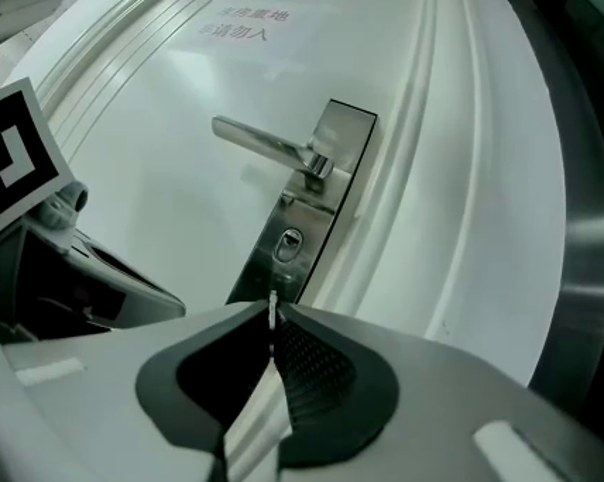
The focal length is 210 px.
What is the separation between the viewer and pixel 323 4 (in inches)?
11.39

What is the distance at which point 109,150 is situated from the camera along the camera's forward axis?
10.51 inches

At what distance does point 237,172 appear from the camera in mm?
253

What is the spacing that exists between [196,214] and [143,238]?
0.291ft

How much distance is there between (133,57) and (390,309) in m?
0.698

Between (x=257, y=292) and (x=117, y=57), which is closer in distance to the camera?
(x=257, y=292)

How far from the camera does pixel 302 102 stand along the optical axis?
0.262m

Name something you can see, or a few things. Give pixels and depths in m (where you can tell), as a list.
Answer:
- printed notice (250, 21): 0.288 m
- keyhole (287, 244): 0.231 m
- thin silver key (271, 310)

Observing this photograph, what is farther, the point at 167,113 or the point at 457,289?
the point at 167,113

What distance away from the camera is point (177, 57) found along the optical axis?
0.285m

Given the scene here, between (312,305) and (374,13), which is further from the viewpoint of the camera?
(374,13)

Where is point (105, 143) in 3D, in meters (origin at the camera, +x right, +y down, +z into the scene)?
(-0.363, -0.165, 0.269)

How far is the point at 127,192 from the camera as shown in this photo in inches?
10.09

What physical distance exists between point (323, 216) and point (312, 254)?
43 millimetres

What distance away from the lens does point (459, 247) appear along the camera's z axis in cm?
18.3

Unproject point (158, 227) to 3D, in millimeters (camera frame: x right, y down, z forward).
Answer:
(-190, -12, 249)

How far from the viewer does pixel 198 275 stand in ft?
0.790

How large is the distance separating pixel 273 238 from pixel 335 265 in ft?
0.238
